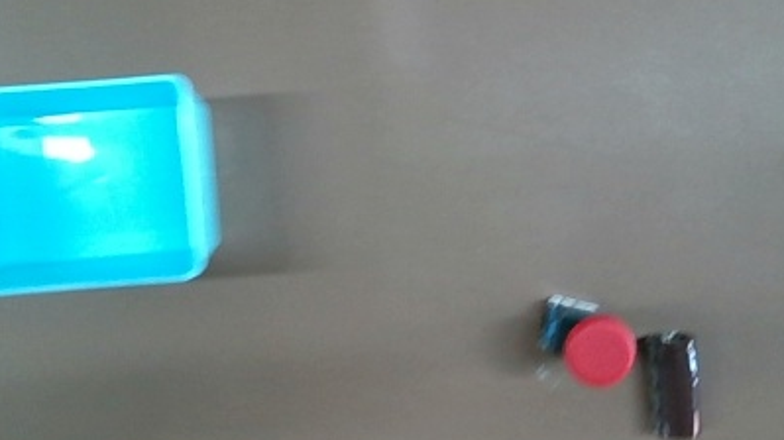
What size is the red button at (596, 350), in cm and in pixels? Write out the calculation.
True span: about 3.9 cm
Edges: (564, 350), (635, 350)
Apparent span = 635 - 564 = 71 px
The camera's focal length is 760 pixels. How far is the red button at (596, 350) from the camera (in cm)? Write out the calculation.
Depth = focal length * true span / apparent span = 760 * 3.9 / 71 = 41.7 cm
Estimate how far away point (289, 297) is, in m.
0.472
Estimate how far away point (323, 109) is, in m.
0.469
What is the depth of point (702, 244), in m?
0.485
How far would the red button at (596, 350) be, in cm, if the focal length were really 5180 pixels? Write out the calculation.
Depth = focal length * true span / apparent span = 5180 * 3.9 / 71 = 284.5 cm
